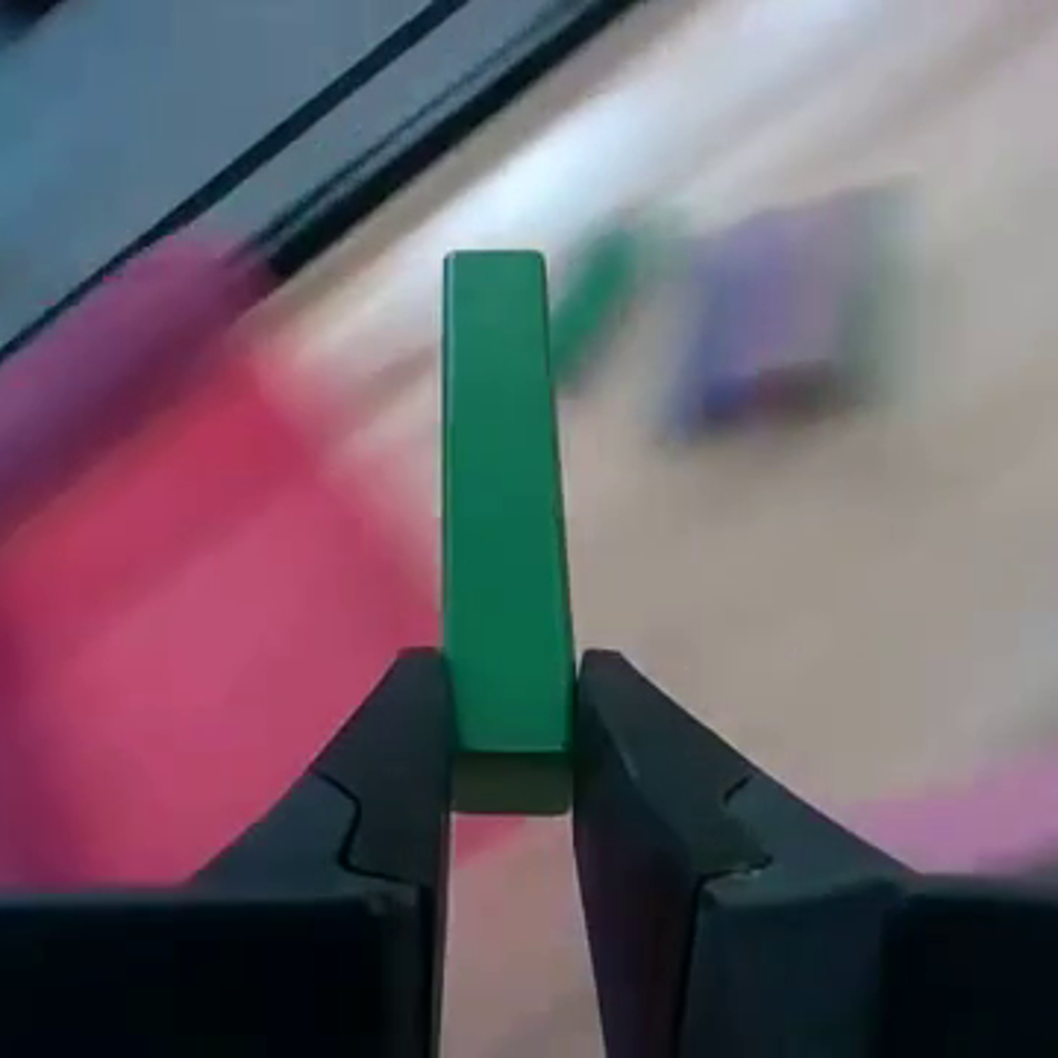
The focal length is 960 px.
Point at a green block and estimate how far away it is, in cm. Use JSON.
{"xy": [501, 504], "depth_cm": 11.5}
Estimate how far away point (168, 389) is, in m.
0.426
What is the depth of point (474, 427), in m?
0.123
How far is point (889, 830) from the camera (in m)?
0.253
